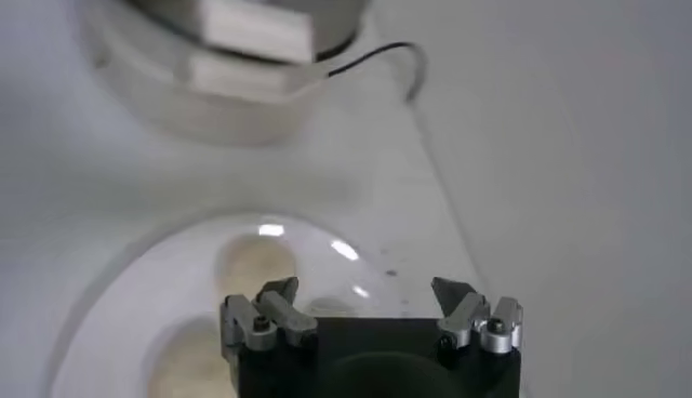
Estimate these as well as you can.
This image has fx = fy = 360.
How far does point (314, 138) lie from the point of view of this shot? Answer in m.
0.448m
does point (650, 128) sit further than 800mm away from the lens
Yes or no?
no
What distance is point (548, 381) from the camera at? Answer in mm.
444mm
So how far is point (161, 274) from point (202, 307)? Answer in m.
0.048m
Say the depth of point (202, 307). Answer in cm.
33.0cm
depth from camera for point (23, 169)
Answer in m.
0.322m
